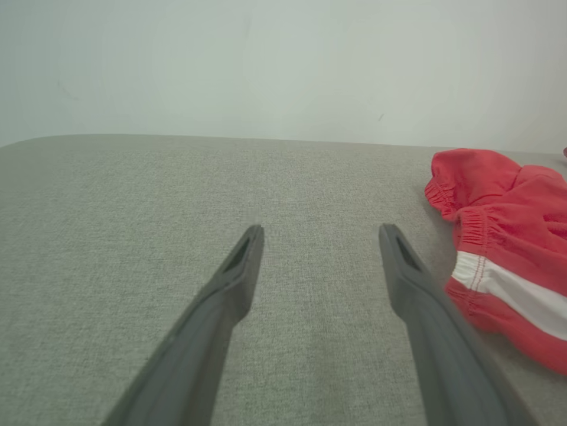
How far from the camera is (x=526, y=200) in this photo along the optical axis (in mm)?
189

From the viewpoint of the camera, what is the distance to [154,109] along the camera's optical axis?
563mm

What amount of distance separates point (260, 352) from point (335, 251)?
94mm

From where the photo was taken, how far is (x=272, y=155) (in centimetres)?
36.2

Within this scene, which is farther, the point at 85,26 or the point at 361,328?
the point at 85,26

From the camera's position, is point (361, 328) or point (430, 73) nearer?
point (361, 328)

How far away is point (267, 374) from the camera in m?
0.155

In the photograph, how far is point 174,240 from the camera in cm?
22.9

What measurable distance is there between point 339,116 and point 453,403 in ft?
1.909

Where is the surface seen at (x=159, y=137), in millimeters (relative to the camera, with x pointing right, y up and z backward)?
(-167, 102, -415)

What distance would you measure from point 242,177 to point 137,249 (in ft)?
0.413

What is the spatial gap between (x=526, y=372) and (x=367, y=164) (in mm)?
259

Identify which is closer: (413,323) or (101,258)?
(413,323)

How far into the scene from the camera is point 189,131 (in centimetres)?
58.5

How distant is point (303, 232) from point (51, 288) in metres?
0.174

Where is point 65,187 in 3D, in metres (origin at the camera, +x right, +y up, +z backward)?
(-0.205, 0.024, -0.292)

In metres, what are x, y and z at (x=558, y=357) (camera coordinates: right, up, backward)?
(0.160, -0.085, -0.142)

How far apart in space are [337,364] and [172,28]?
21.92 inches

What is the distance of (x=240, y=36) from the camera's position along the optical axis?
50.5cm

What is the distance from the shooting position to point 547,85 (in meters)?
0.548

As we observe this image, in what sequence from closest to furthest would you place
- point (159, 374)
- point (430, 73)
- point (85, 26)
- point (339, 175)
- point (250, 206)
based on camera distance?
point (159, 374) < point (250, 206) < point (339, 175) < point (85, 26) < point (430, 73)

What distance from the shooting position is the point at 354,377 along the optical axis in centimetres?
15.3

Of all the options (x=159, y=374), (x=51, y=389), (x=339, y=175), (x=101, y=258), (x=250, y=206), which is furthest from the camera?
(x=339, y=175)
